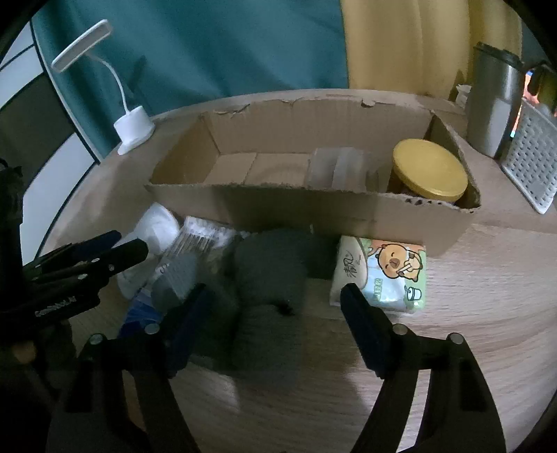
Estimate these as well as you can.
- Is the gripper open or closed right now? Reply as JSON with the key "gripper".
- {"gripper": "open"}
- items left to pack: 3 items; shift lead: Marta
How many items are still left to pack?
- 3 items
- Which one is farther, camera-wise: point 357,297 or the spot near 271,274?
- The spot near 271,274
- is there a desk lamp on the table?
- Yes, a white one.
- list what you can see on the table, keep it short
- Open cardboard box, round yellow-topped item, dark grey fabric item, small box with cartoon animal, white lamp, metal tumbler
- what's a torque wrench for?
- Tightening fasteners to a set torque
